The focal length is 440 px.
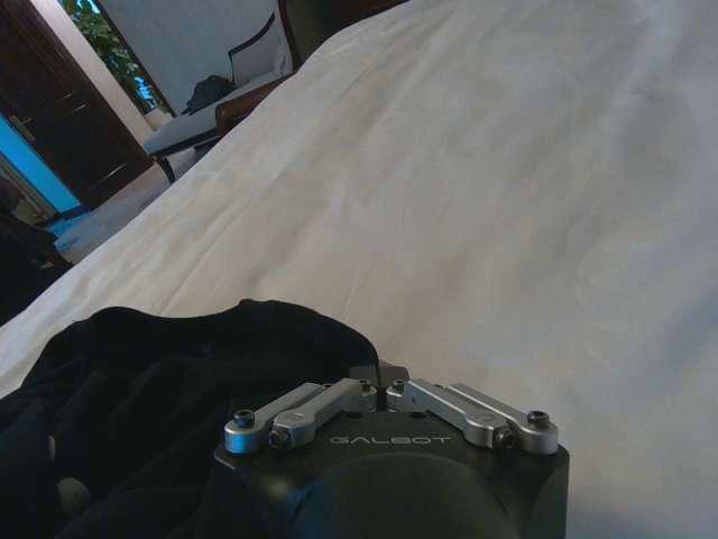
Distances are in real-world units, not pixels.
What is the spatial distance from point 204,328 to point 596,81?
0.36m

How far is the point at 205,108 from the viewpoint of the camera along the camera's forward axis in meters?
3.25

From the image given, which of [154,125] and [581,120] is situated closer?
[581,120]

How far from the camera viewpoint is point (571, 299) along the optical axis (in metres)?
0.21

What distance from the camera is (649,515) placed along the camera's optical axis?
139 millimetres

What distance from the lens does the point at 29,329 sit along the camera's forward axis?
0.49 m

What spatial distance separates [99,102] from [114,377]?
5023mm

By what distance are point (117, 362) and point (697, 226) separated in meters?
0.35

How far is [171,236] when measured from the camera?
0.53 meters

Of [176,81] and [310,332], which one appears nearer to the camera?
[310,332]

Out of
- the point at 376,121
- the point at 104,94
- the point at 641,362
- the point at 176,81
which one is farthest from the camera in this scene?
the point at 104,94

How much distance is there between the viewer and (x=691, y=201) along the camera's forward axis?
8.73 inches

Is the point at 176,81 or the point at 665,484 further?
the point at 176,81

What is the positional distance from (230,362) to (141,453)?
0.216 ft

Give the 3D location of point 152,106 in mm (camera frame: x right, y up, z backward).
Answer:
(-2208, 1845, -4794)

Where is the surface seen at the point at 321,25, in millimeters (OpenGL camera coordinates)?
(-198, 1553, -2724)

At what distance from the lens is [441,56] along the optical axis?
2.000 feet

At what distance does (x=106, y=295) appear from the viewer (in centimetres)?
46.7

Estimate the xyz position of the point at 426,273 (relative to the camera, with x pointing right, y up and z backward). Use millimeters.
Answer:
(45, 0, -271)

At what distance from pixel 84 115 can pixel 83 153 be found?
0.37 metres

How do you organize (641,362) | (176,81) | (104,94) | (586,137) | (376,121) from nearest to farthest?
(641,362) → (586,137) → (376,121) → (176,81) → (104,94)

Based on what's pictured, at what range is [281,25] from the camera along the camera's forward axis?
254.3 cm

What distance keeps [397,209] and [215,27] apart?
3.74m
